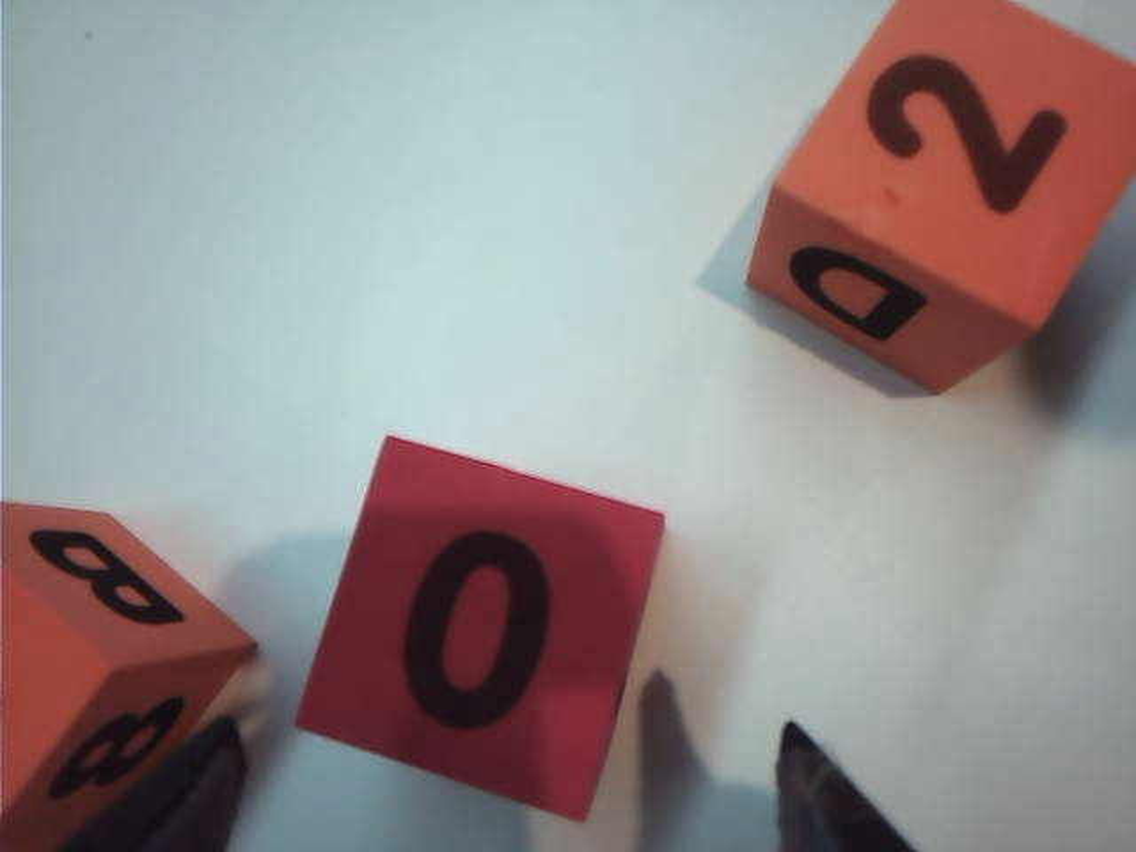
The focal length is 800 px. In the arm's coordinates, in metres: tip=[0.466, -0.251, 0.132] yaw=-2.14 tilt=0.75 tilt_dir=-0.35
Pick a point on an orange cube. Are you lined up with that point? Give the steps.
Orange cube: at (941, 203)
Spot straight below the gripper: (565, 714)
Error right in the image: about 0.062 m
Error up in the image: about 0.085 m
Image right, in the arm's axes = (cos(yaw), sin(yaw)) = (cos(-2.14), sin(-2.14)) = (-0.539, -0.842)
Image up, in the arm's axes = (-sin(yaw), cos(yaw)) = (0.842, -0.539)
Move = error right * image right + error up * image up = 0.062 * (-0.539, -0.842) + 0.085 * (0.842, -0.539) = (0.038, -0.098) m
New position = tip + move = (0.466, -0.251) + (0.038, -0.098) = (0.504, -0.349) m
Distance to move = sqrt(0.038^2 + (-0.098)^2) = 0.105 m
Lined up (within 0.02 m)? 0.105 >= 0.02, so no
